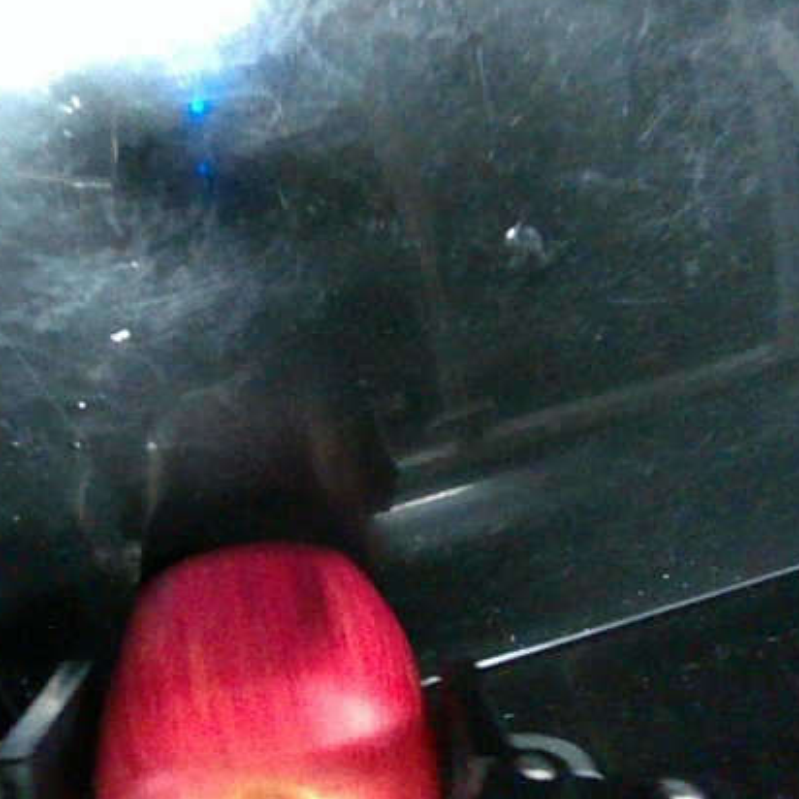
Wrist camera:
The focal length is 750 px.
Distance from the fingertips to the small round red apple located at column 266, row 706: 4.0 centimetres.
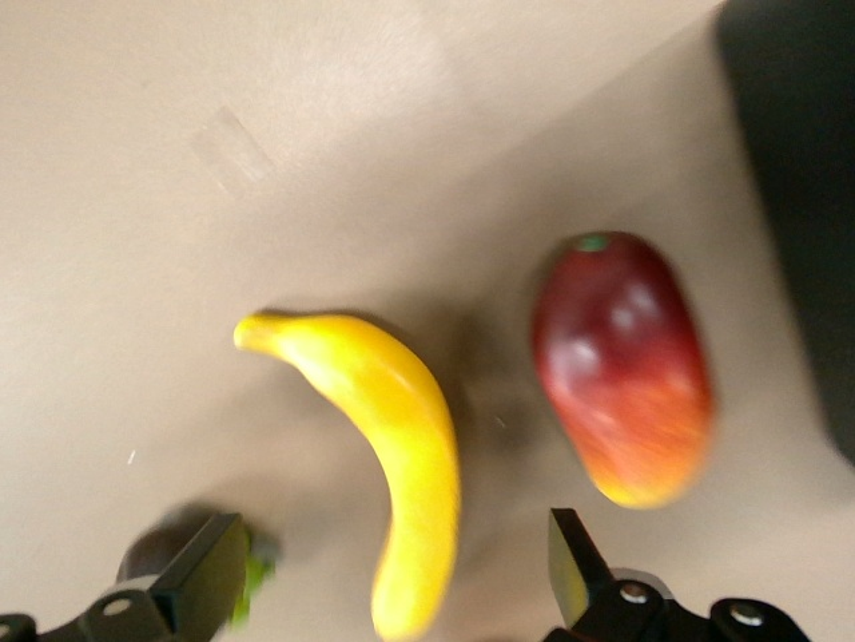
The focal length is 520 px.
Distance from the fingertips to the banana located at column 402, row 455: 5.9 centimetres.
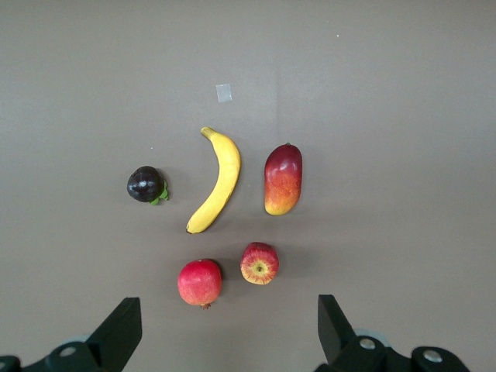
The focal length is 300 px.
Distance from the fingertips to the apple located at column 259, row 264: 34.6 centimetres.
